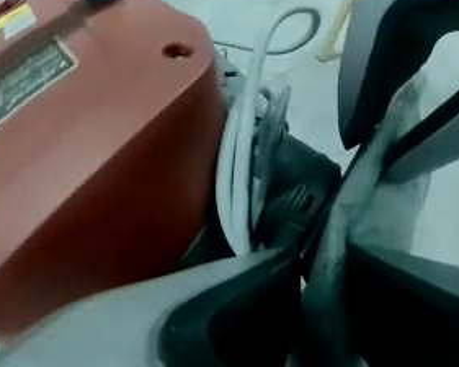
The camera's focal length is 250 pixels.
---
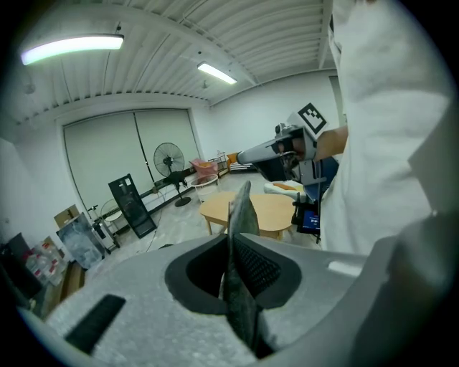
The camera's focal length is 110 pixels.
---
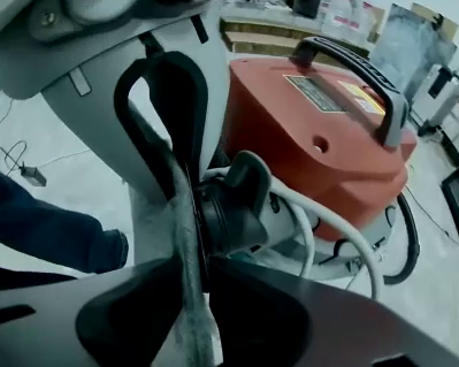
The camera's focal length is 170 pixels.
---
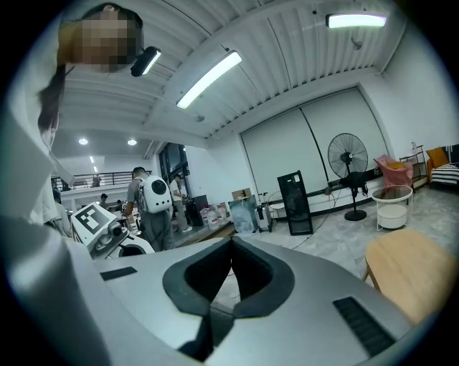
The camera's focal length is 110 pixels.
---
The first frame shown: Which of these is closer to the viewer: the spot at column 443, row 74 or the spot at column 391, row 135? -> The spot at column 391, row 135.
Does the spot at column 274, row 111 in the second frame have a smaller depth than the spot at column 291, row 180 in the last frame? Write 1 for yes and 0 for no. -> 0
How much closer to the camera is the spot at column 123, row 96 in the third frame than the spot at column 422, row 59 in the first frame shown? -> 21 millimetres.
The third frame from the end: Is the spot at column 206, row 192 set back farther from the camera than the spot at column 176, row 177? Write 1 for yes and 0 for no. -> 0
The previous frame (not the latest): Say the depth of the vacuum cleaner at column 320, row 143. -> Around 112 millimetres.
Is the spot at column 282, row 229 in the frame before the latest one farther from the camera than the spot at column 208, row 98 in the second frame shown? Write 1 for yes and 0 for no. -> 0
